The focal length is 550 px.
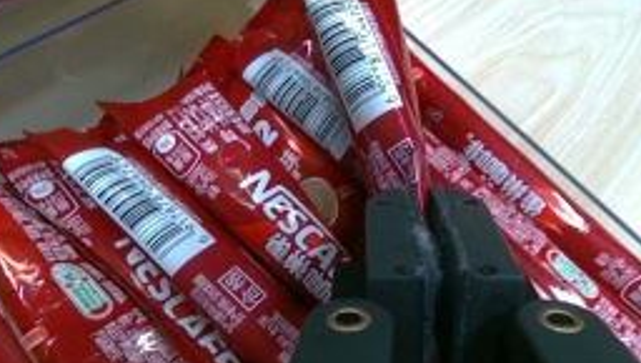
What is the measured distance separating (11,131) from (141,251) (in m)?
0.046

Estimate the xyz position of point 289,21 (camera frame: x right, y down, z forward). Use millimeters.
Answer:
(-8, -44, 152)

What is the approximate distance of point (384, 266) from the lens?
76 millimetres

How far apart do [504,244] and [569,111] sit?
0.563ft

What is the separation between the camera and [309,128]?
136 mm

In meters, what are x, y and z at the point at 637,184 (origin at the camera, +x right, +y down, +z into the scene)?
(0.128, 0.001, 0.207)

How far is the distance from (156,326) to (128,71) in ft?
0.246

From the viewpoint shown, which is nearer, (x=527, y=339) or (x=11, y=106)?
(x=527, y=339)

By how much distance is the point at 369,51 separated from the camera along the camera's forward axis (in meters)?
0.109

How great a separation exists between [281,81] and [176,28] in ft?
0.119

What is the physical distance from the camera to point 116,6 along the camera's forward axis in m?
0.133

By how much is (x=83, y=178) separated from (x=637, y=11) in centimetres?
27.0

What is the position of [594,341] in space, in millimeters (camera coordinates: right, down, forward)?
(33, 19, 62)

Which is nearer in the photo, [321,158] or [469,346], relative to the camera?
[469,346]

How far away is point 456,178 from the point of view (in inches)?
4.91

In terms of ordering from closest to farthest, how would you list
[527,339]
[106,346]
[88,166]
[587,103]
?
[527,339] < [106,346] < [88,166] < [587,103]

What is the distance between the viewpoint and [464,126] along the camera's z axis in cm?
13.2

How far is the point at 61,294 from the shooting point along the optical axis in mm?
102

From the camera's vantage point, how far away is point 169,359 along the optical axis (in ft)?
0.331

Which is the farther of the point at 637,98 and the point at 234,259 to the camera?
the point at 637,98

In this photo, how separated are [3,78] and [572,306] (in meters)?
0.122

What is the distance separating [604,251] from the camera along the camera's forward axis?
0.120 meters

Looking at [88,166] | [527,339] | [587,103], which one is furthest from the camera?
[587,103]
